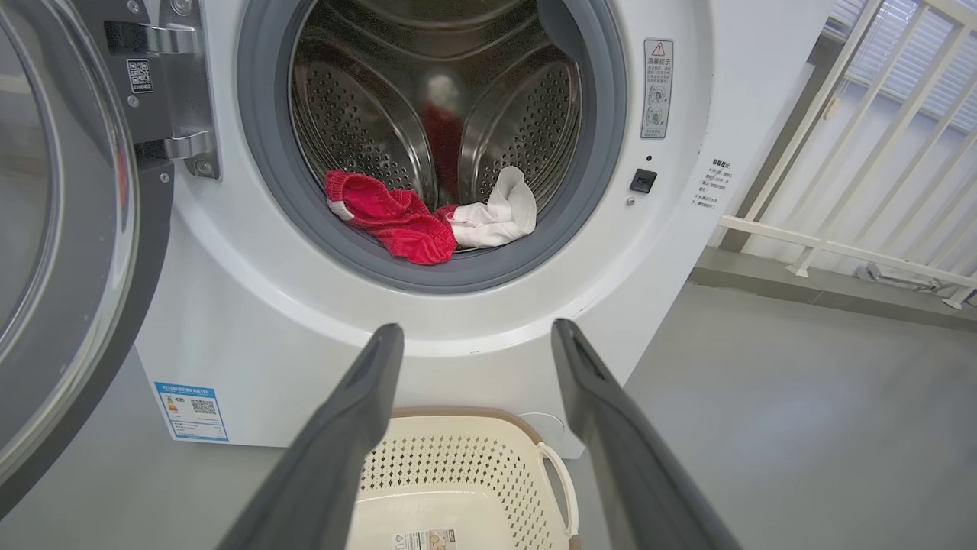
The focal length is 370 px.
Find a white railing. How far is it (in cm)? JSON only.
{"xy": [846, 205], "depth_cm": 112.4}
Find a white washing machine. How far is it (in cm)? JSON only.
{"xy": [195, 104], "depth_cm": 25.8}
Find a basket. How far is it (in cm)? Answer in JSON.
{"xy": [456, 491], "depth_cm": 48.6}
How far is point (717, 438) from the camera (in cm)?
67.1
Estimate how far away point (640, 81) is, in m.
0.302
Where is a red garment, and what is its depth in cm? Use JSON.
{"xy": [388, 212], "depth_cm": 40.5}
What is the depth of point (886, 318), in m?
1.259
